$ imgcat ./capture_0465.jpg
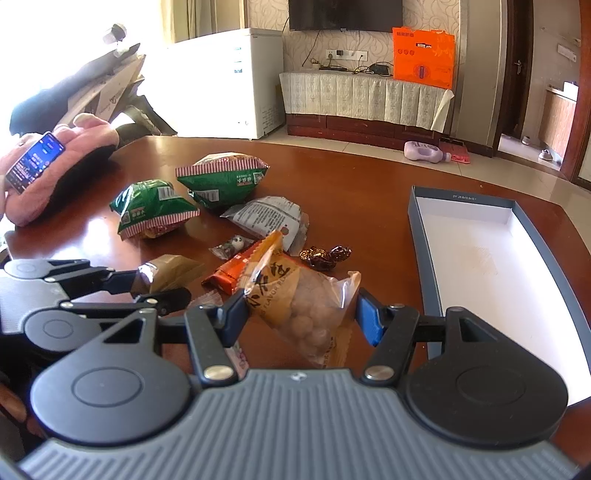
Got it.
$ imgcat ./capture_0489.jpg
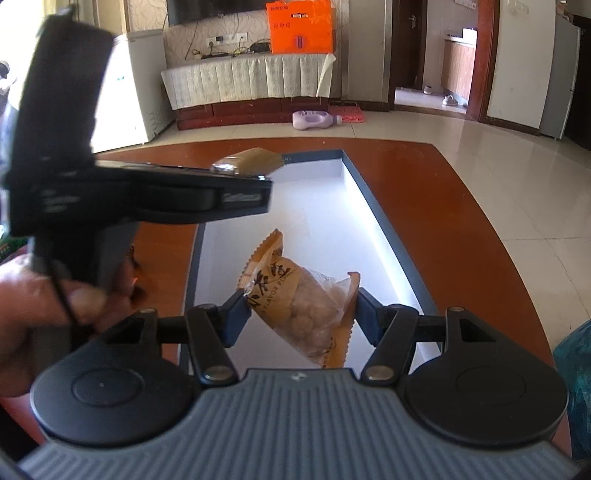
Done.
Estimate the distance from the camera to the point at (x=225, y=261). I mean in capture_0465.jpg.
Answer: Roughly 1.0 ft from the viewpoint.
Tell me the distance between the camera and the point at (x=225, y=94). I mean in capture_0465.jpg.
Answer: The depth is 6.1 ft.
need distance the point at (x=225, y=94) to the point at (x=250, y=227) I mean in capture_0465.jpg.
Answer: It's about 6.3 ft.
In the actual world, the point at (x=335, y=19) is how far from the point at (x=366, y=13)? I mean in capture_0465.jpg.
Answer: I get 0.9 ft.
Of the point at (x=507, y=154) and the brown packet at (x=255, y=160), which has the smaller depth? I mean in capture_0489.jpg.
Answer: Should be the brown packet at (x=255, y=160).
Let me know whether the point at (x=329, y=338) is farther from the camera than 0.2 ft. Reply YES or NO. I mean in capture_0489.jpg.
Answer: YES
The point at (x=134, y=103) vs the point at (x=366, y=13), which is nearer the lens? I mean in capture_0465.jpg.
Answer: Looks like the point at (x=134, y=103).
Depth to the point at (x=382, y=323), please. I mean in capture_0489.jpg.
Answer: Its depth is about 0.3 ft.
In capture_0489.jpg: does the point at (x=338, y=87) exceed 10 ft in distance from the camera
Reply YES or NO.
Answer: NO
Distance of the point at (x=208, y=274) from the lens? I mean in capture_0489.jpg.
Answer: Somewhere near 0.8 ft.
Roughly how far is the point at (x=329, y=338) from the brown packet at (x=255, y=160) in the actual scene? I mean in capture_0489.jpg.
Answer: Around 0.5 ft.
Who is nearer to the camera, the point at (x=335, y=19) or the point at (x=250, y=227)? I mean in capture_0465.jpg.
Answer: The closer one is the point at (x=250, y=227).
